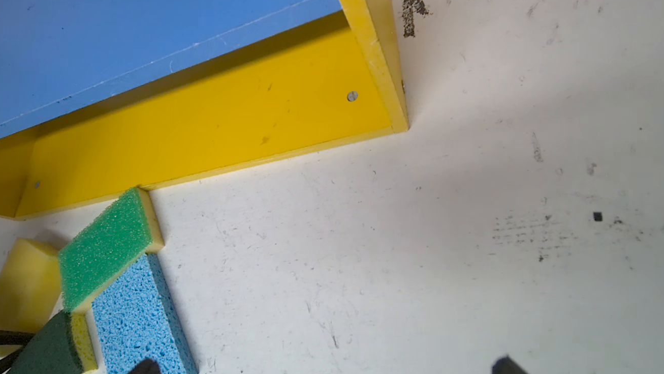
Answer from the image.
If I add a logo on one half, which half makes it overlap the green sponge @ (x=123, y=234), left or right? left
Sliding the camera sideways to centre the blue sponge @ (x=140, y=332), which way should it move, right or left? left
